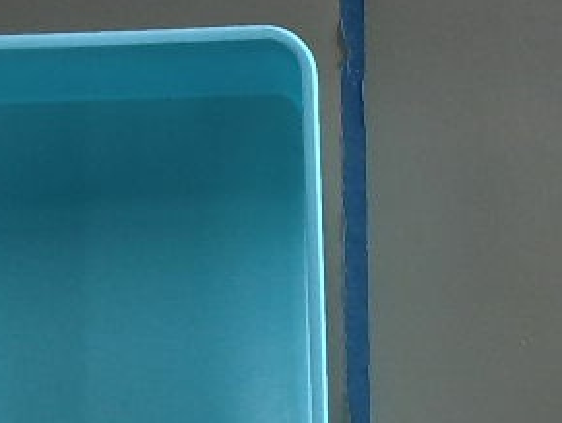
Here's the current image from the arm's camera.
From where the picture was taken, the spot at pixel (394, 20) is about 36cm away.
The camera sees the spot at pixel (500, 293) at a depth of 36cm.
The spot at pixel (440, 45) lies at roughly 36cm from the camera.
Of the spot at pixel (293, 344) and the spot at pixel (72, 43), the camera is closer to the spot at pixel (72, 43).
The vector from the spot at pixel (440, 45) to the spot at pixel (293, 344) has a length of 13cm.
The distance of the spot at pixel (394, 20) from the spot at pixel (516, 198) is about 9cm.
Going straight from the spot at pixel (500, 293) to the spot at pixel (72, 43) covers 19cm.
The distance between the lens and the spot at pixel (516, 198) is 36cm.
